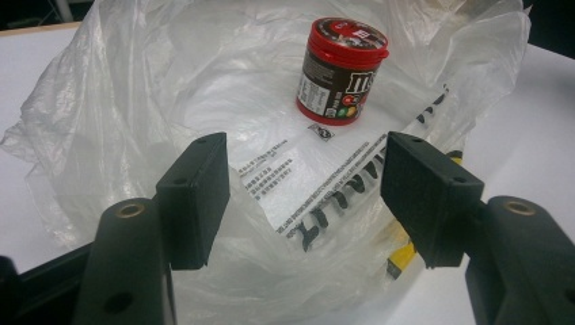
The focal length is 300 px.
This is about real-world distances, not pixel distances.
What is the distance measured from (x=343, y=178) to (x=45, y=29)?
37.4 centimetres

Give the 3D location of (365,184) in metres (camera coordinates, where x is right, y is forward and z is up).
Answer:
(0.047, 0.177, -0.013)

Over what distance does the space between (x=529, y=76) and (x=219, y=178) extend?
1.703 ft

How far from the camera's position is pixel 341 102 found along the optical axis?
0.251 metres

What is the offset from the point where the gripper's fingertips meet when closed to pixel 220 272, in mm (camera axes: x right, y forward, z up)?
(-31, 6, -47)

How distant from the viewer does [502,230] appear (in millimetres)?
64

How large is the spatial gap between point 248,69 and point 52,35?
215mm

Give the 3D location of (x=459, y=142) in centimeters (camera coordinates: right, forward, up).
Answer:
(11.7, 20.0, 1.4)

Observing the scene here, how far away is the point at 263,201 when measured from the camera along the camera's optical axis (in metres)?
0.200

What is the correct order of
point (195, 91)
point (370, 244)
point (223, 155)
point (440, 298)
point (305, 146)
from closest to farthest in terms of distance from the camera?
point (223, 155) < point (370, 244) < point (440, 298) < point (305, 146) < point (195, 91)

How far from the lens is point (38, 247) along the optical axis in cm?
15.8

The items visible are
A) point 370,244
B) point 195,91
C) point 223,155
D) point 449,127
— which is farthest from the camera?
point 195,91

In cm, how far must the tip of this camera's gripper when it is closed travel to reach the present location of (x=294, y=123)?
15.8

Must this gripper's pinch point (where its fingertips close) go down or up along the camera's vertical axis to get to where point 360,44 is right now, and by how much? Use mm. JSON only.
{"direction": "up", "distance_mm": 87}

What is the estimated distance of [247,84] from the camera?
29.7cm

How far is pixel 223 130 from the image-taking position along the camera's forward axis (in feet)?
0.799

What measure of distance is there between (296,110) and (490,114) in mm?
232

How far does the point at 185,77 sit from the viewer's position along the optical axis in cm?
26.8

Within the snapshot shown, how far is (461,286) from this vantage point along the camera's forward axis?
17.8cm

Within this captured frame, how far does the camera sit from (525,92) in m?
0.388

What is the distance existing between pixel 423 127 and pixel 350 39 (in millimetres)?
88

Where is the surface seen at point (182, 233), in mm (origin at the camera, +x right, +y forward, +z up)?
(-27, 76, -18)

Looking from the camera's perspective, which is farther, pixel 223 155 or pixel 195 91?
pixel 195 91

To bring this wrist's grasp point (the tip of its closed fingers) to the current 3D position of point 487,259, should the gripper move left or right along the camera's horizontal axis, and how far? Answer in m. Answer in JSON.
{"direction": "right", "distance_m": 0.041}

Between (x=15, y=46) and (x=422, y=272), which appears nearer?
(x=422, y=272)

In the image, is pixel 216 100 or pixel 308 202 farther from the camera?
pixel 216 100

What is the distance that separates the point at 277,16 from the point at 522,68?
39.5cm
